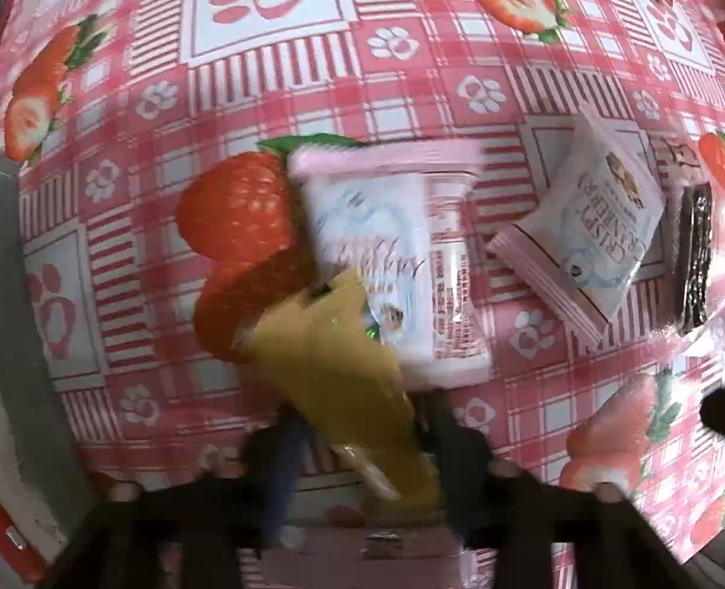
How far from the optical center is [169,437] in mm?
111

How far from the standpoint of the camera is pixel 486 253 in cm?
11.0

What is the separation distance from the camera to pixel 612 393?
0.371 feet

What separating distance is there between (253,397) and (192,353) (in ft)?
0.082

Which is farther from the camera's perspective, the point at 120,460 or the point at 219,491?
the point at 120,460

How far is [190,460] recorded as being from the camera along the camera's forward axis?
11.1cm

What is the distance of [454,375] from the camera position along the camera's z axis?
0.108 meters

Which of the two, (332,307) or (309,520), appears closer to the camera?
(332,307)

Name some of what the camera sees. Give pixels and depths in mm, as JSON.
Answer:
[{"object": "yellow snack packet", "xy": [339, 373], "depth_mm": 93}, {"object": "tablecloth", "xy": [280, 82], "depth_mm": 107}]

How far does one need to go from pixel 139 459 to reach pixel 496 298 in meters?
0.143

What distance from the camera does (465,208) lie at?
109 mm

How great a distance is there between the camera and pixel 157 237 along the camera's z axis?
4.26 inches

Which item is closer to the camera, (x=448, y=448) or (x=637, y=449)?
(x=448, y=448)

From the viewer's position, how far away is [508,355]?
11.2 centimetres

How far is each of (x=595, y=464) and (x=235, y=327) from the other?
0.146m

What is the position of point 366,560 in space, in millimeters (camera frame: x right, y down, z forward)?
(1, 92, 101)

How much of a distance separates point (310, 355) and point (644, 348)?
5.04 inches

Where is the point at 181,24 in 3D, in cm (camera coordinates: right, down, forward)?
(-7.4, -11.1, 10.5)
